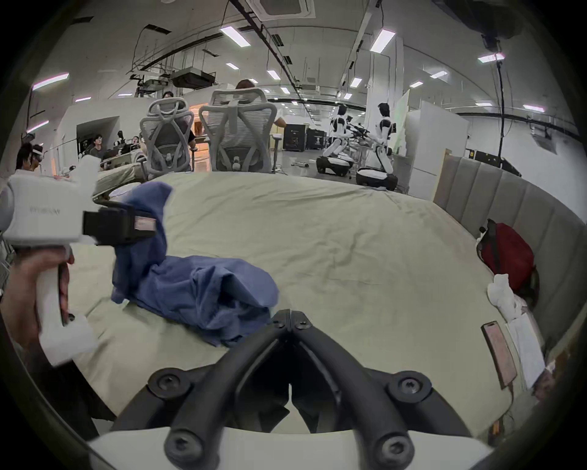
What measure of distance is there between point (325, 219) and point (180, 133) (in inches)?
61.18

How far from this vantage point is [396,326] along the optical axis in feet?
0.73

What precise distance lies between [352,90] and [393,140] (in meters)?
5.35

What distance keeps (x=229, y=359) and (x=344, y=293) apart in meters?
0.26

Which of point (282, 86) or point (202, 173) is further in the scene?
point (282, 86)

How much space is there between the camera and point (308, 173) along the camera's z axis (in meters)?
3.50

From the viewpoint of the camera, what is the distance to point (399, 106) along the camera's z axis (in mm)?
2500

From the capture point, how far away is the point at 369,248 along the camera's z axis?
408 millimetres

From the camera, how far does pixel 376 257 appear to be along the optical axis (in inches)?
14.90

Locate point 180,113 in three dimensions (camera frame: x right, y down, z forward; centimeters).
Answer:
(-97.1, -104.8, 104.7)

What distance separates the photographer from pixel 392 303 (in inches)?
10.44

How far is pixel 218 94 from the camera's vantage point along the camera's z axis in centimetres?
76.7

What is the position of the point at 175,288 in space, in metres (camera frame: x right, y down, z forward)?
(-0.157, 0.071, 0.190)

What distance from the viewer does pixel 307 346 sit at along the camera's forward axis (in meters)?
0.07

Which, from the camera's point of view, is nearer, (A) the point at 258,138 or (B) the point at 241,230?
(B) the point at 241,230

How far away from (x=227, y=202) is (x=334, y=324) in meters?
0.53

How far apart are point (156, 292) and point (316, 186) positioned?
2.604 ft

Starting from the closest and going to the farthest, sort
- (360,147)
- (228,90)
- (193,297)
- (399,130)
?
(193,297) < (228,90) < (399,130) < (360,147)

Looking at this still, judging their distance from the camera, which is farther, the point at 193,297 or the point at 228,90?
the point at 228,90

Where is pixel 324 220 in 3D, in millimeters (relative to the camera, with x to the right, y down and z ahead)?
(92, -43, 519)

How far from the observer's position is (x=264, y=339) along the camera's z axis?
7.7cm

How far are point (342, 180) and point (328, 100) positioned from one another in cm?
585.7

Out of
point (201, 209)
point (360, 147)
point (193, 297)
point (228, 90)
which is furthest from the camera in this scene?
point (360, 147)
